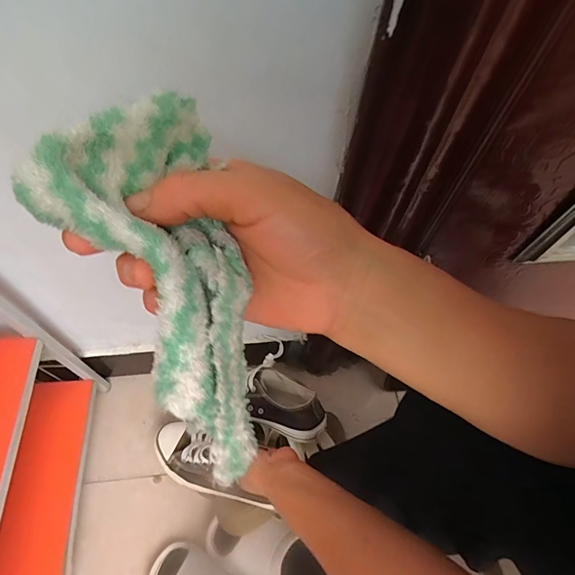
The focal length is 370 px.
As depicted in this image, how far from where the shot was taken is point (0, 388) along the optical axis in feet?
1.583

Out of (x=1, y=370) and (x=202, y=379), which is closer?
(x=202, y=379)

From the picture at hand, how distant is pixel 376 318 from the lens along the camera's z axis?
17.3 cm

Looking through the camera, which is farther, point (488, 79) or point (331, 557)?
point (331, 557)

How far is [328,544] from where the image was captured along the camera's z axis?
30.7 centimetres

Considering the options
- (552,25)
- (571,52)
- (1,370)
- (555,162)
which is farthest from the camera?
(1,370)

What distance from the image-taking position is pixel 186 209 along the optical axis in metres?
0.145

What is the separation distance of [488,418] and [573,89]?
271 millimetres

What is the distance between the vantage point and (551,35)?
0.252 m

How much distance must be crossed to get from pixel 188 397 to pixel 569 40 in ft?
1.099

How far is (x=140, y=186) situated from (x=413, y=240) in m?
0.366

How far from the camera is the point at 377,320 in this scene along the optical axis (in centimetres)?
17.3

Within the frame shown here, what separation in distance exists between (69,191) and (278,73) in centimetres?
23.3

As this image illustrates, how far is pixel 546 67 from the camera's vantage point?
0.275 meters

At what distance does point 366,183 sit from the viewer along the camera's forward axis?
423 millimetres

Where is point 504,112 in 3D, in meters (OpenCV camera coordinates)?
(0.174, -0.141, 0.304)

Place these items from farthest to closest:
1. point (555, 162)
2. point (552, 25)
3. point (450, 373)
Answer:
1. point (555, 162)
2. point (552, 25)
3. point (450, 373)

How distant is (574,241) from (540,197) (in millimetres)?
115

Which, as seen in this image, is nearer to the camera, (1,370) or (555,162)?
(555,162)

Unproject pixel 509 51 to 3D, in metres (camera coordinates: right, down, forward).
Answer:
(0.145, -0.154, 0.247)

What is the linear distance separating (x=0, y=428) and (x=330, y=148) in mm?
522

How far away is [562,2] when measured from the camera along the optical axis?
0.231 metres

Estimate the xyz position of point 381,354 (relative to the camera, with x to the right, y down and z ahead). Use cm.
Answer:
(4.7, 3.4, 19.0)
